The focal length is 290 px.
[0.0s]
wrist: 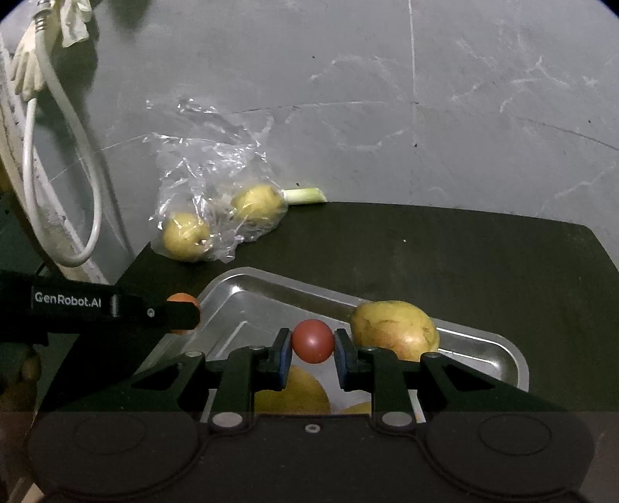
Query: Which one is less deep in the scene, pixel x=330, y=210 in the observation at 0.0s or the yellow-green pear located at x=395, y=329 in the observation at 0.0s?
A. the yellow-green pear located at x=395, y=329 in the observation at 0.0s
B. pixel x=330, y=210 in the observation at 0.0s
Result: A.
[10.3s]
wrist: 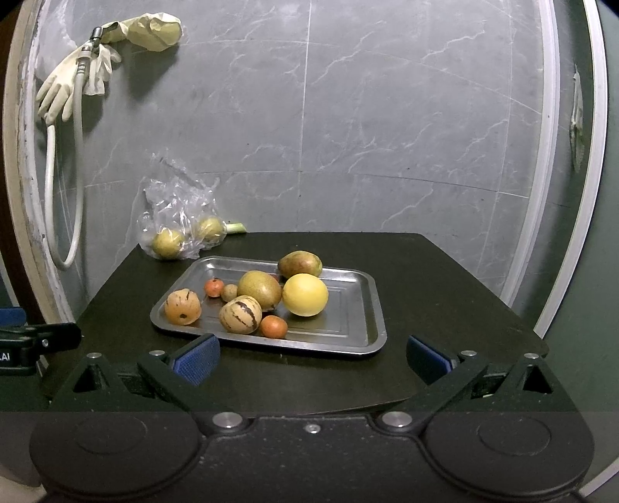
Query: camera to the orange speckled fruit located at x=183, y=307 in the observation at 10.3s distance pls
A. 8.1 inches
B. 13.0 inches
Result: B.
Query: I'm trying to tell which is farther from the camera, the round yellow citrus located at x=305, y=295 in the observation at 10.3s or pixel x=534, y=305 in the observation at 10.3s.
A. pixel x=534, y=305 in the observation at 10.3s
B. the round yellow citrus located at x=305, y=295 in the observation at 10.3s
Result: A.
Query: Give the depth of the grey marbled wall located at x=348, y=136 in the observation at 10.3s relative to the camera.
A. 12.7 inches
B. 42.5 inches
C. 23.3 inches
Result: C.
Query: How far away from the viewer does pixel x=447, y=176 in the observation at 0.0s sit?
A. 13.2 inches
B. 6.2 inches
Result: A.
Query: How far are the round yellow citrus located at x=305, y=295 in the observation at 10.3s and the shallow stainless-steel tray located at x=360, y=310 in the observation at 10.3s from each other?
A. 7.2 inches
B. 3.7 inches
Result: B.
